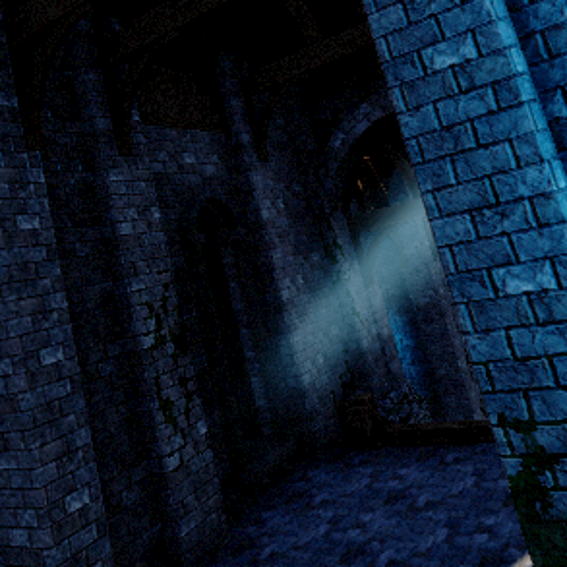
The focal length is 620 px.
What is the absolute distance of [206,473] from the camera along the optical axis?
8.81 m

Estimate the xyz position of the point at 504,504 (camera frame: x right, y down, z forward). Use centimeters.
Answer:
(252, 247, 852)

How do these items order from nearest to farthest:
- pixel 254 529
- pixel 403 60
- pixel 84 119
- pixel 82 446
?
1. pixel 403 60
2. pixel 82 446
3. pixel 84 119
4. pixel 254 529

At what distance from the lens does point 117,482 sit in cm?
779

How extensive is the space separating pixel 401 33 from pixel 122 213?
506 cm

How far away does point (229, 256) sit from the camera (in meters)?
10.7

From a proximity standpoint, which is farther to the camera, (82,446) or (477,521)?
(477,521)

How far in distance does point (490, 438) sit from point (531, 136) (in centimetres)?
756

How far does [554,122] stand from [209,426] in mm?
6812

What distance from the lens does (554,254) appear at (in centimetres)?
399

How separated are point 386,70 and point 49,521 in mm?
5407

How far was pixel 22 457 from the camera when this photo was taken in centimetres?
654

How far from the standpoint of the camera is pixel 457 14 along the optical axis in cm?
395

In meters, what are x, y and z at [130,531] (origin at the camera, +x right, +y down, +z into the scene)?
(-1.86, 2.81, 7.88)

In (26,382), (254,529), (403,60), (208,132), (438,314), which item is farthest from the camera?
(438,314)

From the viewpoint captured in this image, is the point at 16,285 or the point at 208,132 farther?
the point at 208,132

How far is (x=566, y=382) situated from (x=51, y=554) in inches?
199

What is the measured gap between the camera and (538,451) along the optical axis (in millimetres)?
4239

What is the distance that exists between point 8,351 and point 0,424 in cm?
79

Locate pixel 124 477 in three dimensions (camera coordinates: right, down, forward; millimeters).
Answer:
(-1964, 2239, 7909)

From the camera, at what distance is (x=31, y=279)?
669 centimetres

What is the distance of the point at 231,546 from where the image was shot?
28.9 ft

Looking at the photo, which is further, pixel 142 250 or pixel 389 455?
pixel 389 455
